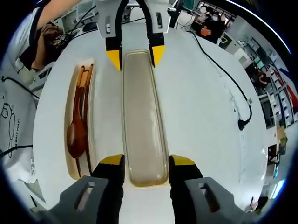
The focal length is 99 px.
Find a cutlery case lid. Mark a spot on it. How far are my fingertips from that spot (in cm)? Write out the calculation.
Where the fingertips would meet: at (155, 151), depth ~ 12.8 cm
Cutlery case lid: at (144, 117), depth ~ 13.5 cm
Ahead = object depth - fingertip depth = 13.5 - 12.8 = 0.7 cm
Right of the fingertips ~ -1.6 cm
Down from the fingertips ~ -4.8 cm
Distance = sqrt(ahead**2 + right**2 + down**2) = sqrt(0.7**2 + (-1.6)**2 + (-4.8)**2) = 5.1 cm
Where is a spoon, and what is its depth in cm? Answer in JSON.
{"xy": [75, 130], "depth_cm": 12.1}
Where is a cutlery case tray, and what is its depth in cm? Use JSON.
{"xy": [70, 154], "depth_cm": 10.3}
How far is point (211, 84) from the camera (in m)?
0.24
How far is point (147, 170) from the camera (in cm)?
11.0
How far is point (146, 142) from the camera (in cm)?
12.3
